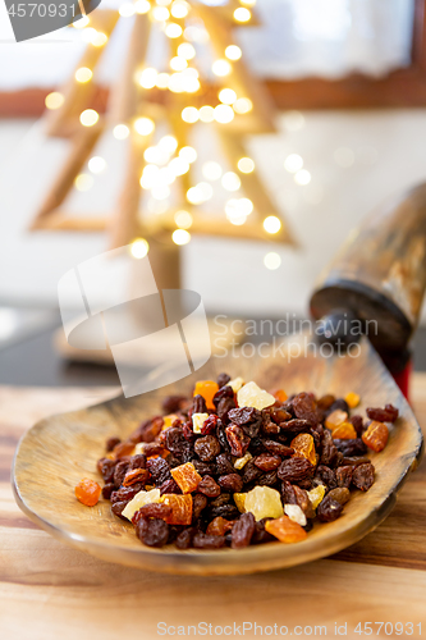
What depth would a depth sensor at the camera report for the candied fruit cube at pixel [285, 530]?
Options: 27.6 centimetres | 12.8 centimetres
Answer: 27.6 centimetres
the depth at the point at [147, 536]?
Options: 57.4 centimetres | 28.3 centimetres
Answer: 28.3 centimetres
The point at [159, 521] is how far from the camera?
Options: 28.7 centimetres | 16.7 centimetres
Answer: 28.7 centimetres
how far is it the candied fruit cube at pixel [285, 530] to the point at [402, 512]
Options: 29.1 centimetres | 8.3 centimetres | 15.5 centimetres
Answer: 8.3 centimetres
